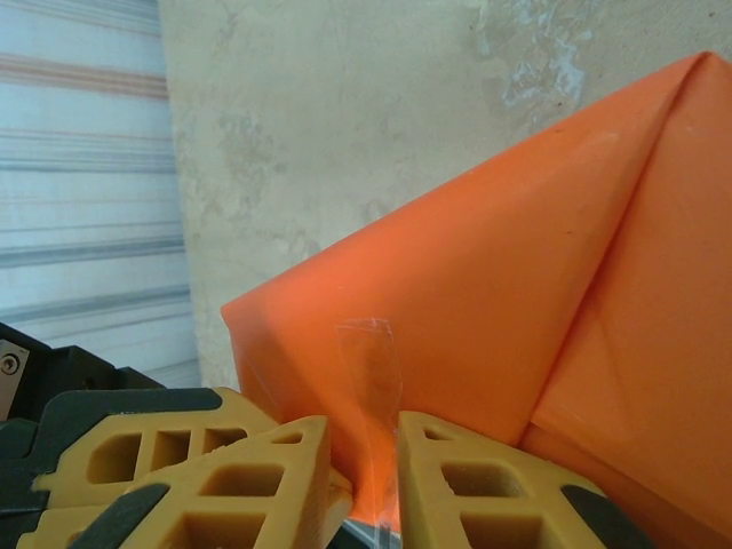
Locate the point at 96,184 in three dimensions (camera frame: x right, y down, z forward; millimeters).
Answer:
(-355, -116, 595)

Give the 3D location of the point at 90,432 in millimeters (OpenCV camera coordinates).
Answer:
(-62, 37, 102)

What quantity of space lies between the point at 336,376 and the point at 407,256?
0.036 m

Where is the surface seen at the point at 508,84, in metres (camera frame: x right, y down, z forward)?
(0.074, -0.096, 0.230)

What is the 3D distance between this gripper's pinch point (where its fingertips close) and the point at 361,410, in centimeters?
0.9

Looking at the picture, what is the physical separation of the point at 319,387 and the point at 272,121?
346mm

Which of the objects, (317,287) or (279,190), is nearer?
(317,287)

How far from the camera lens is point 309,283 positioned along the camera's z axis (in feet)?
0.371

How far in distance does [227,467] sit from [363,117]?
28.3cm

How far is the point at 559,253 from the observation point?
67 mm

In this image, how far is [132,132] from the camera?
619mm

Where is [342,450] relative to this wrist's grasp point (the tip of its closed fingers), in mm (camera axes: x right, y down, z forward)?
(-6, 10, 16)

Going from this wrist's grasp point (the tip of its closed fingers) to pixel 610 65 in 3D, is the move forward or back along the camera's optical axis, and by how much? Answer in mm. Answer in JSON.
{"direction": "forward", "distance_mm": 99}

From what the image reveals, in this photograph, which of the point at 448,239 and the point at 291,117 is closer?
the point at 448,239

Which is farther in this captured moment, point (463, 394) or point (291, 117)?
point (291, 117)

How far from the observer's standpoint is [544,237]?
0.069 meters

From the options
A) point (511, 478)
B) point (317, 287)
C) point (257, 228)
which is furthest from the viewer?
point (257, 228)

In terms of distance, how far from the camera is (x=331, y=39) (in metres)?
0.331

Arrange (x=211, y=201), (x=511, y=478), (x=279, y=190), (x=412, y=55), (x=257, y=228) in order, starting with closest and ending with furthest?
(x=511, y=478) → (x=412, y=55) → (x=279, y=190) → (x=257, y=228) → (x=211, y=201)

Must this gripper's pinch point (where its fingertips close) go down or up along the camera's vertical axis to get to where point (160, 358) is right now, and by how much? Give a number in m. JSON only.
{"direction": "down", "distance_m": 0.093}

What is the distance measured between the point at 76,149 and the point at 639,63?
630mm

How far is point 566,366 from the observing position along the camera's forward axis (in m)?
0.069

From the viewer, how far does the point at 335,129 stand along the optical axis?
1.115 ft

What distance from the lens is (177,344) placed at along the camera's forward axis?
2.193ft

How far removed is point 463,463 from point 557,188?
4.5 cm

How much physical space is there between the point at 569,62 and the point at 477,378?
18.6cm

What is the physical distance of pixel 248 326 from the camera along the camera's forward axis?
134mm
